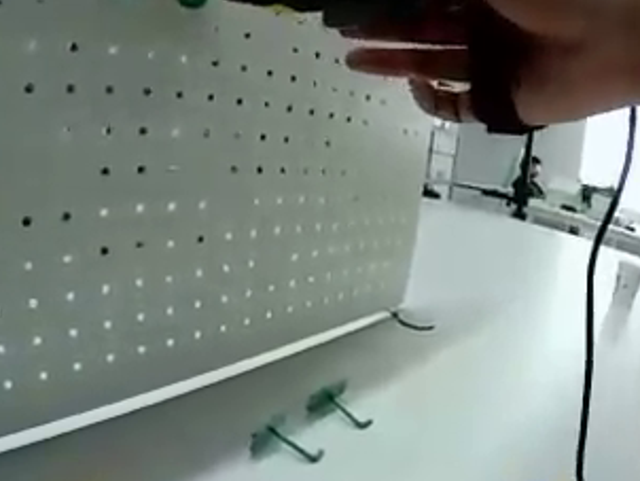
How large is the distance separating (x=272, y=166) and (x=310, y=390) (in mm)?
193

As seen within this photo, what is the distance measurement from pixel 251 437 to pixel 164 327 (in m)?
0.104

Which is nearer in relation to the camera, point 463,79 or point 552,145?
point 463,79

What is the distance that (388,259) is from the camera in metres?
0.535

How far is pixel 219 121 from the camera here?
1.022ft

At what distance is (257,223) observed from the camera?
36.3 centimetres

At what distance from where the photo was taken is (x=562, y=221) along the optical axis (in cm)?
328.5

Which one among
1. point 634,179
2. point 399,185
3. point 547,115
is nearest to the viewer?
point 547,115

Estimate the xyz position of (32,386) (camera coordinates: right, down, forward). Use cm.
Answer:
(-18.9, 9.1, 24.0)

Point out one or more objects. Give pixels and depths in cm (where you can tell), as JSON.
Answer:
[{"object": "white pegboard", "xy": [28, 187], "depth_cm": 21.8}, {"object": "black cable", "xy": [590, 335]}]

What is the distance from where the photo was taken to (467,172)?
5.257m

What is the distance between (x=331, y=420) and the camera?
1.093ft

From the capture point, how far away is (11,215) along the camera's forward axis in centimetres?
21.3

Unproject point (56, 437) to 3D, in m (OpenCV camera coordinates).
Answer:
(-0.186, 0.135, 0.254)

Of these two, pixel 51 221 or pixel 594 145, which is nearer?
pixel 51 221

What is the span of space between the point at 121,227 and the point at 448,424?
297 mm

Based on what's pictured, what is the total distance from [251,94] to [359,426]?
0.269 metres

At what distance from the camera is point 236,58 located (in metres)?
0.307
